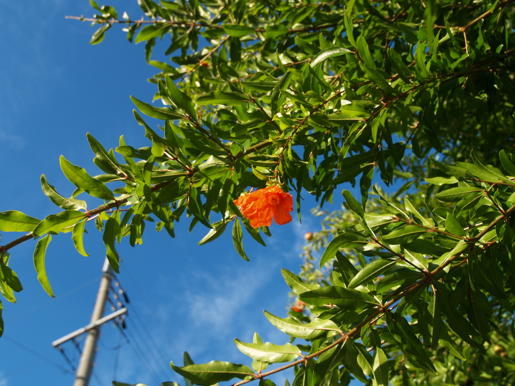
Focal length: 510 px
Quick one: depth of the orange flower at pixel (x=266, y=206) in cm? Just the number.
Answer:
45.1
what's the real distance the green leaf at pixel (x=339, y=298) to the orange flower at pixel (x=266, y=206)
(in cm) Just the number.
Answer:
10.6
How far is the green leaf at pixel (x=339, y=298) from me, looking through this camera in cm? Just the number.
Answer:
39.1
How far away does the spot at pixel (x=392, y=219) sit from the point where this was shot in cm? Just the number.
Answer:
45.5
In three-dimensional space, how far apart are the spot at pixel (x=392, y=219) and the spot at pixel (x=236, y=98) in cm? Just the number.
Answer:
17.8
